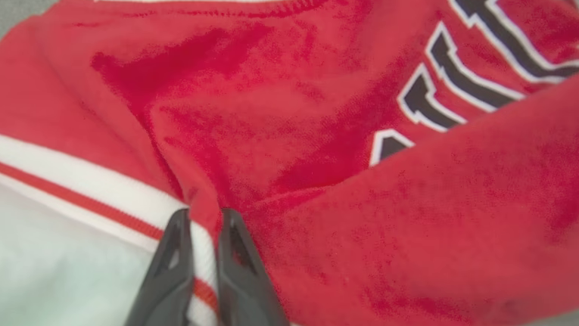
Operator: Between the point at (403, 153) and the point at (500, 70), which is nearer the lens?
Robot: The point at (403, 153).
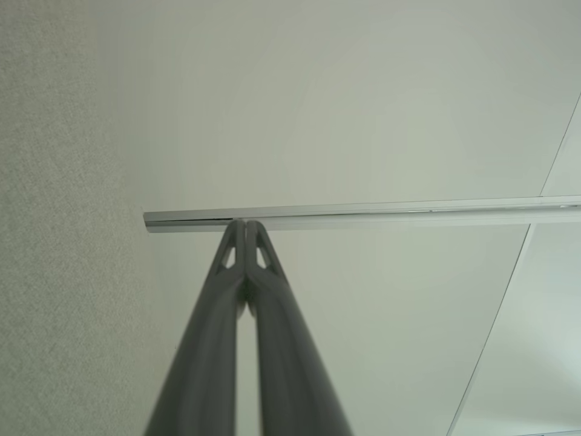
Operator: Between the point at (82, 257) and the point at (321, 188), which is nearer the lens?
Robot: The point at (82, 257).
